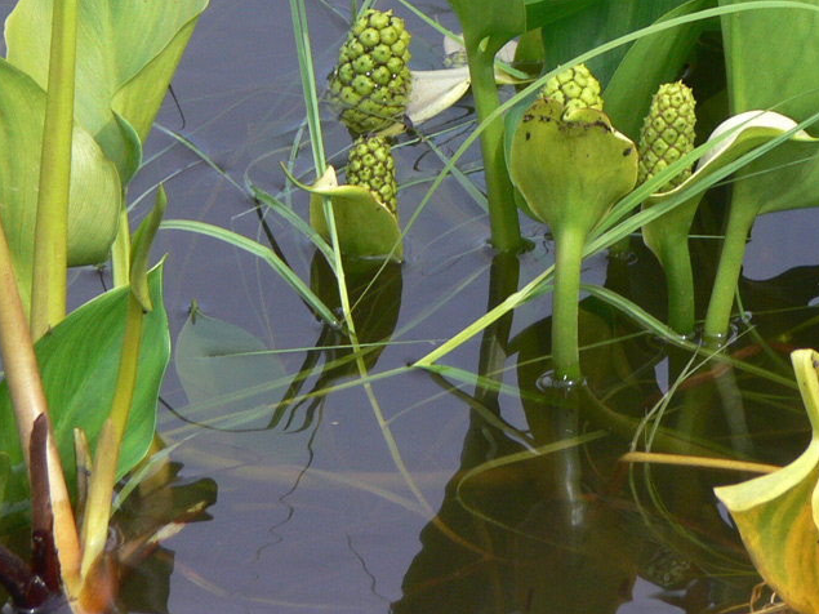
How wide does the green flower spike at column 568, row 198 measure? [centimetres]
2.2
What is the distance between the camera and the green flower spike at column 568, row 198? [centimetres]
52.1
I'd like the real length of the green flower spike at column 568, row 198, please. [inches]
2.5
